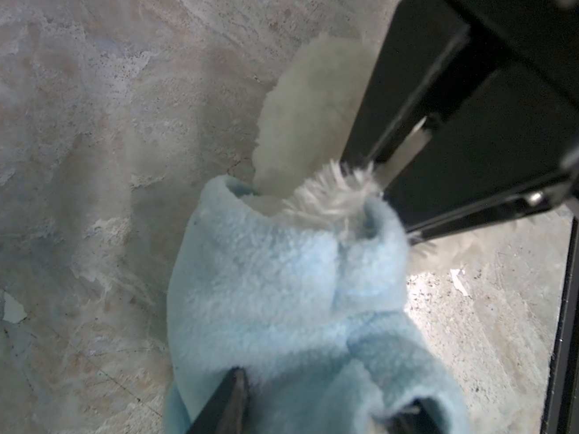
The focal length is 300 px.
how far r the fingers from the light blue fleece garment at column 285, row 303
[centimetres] 3.8
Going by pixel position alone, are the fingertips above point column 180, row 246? no
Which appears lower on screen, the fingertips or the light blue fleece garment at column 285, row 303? the fingertips
